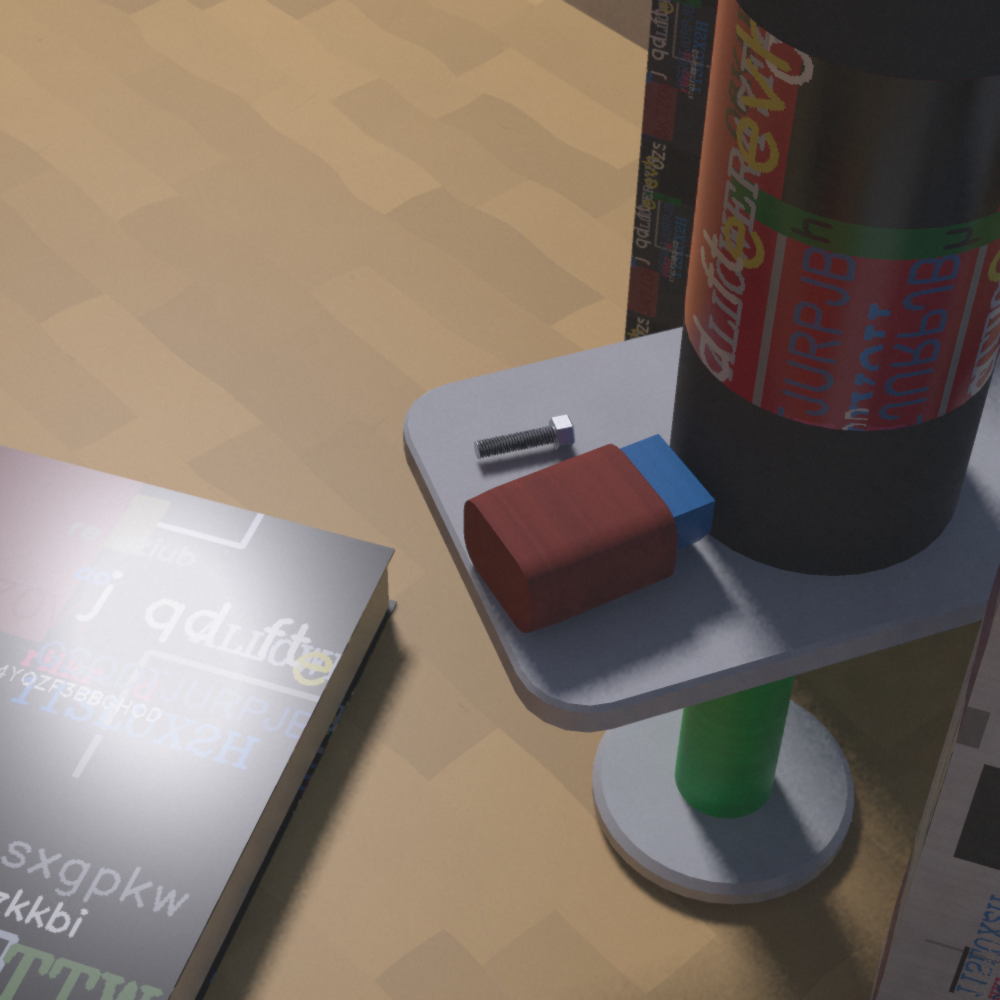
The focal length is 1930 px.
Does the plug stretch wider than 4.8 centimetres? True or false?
false
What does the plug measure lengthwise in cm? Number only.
4.6
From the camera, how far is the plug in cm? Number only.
36.0
